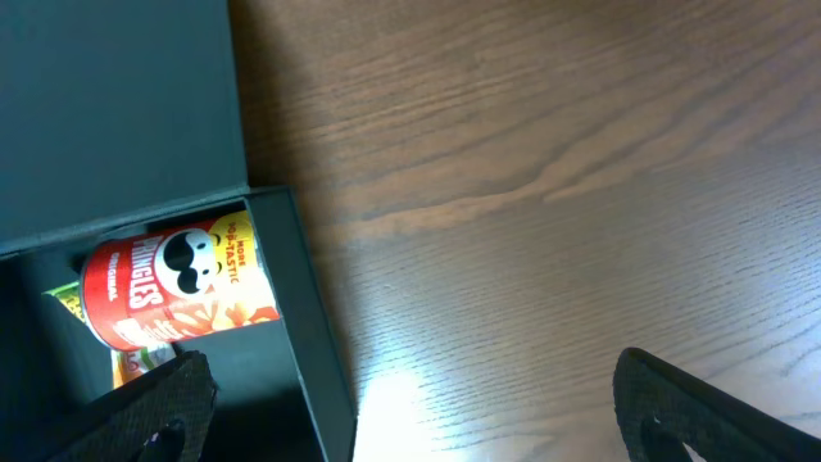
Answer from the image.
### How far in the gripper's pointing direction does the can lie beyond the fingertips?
Depth-wise, along the approach, the can lies in front of the fingers by 11.2 centimetres.

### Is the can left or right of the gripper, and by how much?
Relative to the jaws, the side-to-side position of the can is 12.2 centimetres to the left.

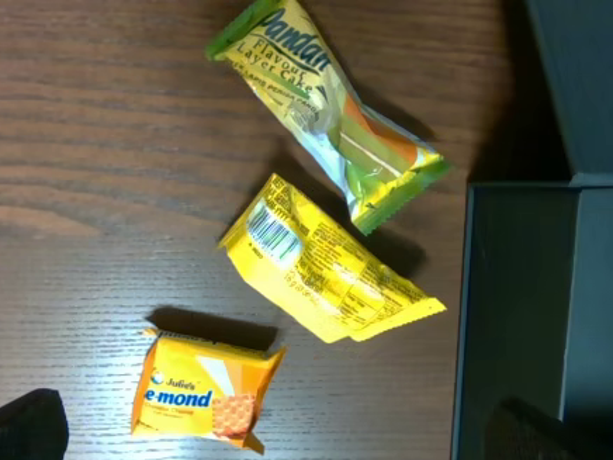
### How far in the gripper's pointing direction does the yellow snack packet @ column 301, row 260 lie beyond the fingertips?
Depth-wise, along the approach, the yellow snack packet @ column 301, row 260 lies in front of the fingers by 12.4 centimetres.

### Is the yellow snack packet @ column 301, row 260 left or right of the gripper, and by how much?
Relative to the jaws, the side-to-side position of the yellow snack packet @ column 301, row 260 is 1.5 centimetres to the right.

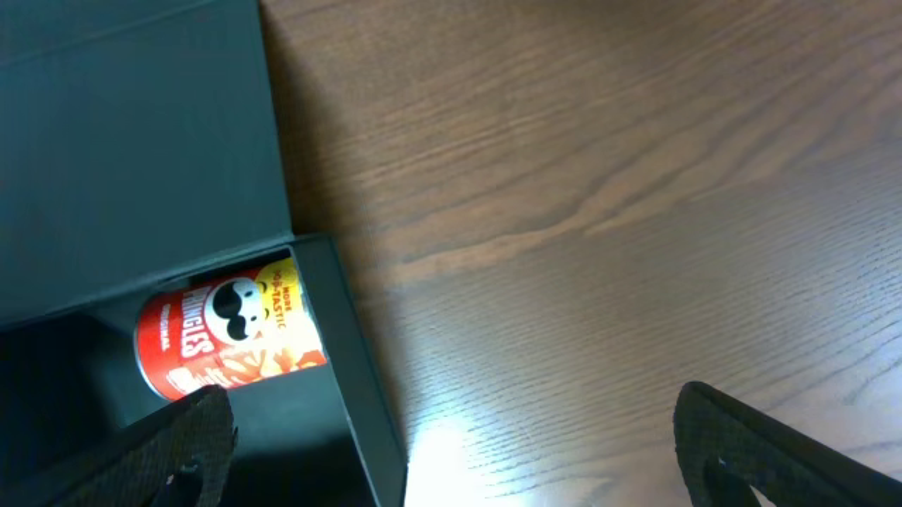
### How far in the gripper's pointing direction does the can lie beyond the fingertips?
Depth-wise, along the approach, the can lies in front of the fingers by 13.4 centimetres.

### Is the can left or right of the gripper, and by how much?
Relative to the jaws, the side-to-side position of the can is 12.0 centimetres to the left.

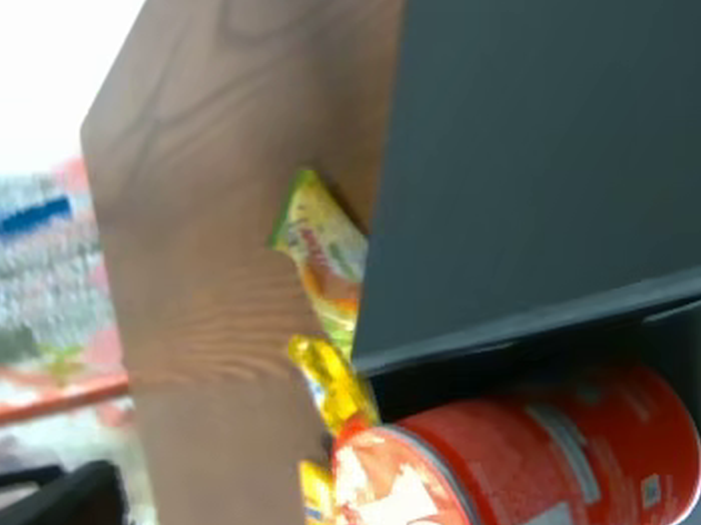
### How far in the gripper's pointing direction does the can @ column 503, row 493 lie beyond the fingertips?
Depth-wise, along the approach, the can @ column 503, row 493 lies in front of the fingers by 5.7 centimetres.

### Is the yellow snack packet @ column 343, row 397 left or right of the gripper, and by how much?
Relative to the jaws, the side-to-side position of the yellow snack packet @ column 343, row 397 is 3.8 centimetres to the left.

